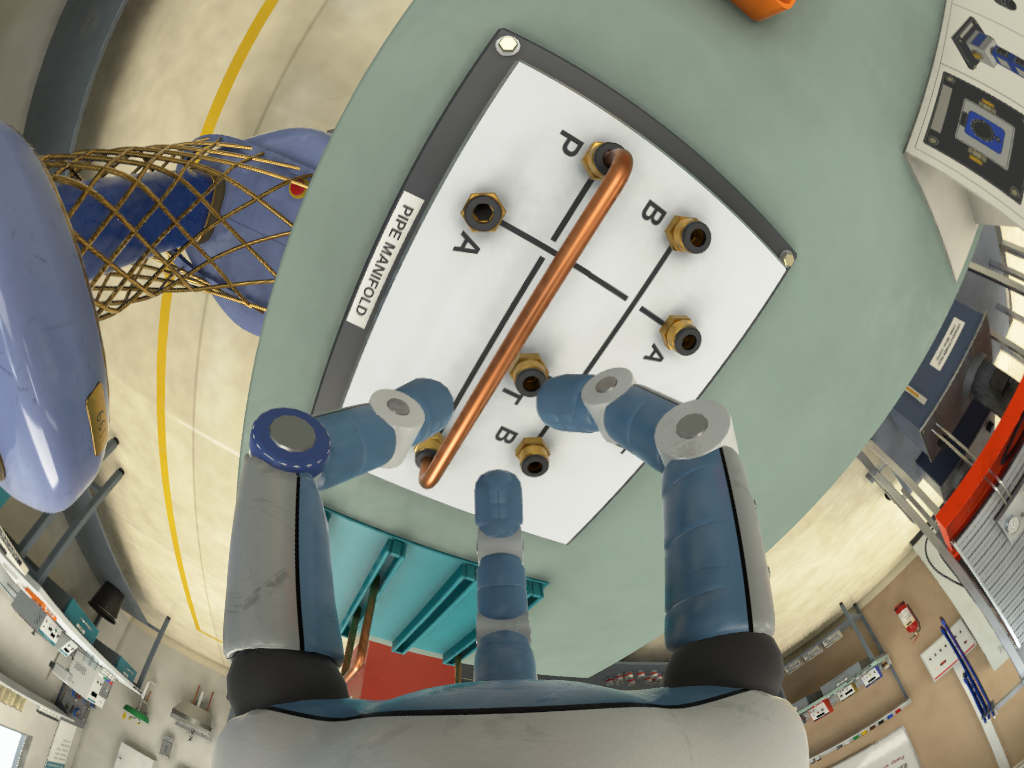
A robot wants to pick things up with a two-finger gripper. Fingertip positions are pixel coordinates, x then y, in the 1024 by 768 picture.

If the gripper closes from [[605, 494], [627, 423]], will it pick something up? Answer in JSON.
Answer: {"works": false, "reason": "misses"}

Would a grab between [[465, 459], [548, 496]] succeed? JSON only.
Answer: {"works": false, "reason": "misses"}

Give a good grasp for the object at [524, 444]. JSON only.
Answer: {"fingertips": [[497, 456], [567, 445]]}

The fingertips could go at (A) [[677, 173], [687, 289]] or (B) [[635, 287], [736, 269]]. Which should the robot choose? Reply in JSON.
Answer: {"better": "A", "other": "misses"}

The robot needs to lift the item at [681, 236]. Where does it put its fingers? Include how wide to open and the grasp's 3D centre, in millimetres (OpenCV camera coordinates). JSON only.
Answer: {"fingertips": [[673, 270], [691, 196]], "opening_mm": 40, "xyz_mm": [86, -75, 173]}

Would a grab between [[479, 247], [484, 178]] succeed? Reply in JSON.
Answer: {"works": true}

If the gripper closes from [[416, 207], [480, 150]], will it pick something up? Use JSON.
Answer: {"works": false, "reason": "misses"}

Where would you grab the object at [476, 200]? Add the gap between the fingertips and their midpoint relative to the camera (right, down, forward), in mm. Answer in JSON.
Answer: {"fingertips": [[453, 265], [517, 159]], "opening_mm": 58, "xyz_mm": [-12, -78, 165]}

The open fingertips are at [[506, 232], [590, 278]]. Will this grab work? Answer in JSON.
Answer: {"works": true}

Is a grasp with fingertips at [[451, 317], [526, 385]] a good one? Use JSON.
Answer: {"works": true}

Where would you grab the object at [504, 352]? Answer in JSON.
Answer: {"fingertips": [[483, 300], [541, 329]]}

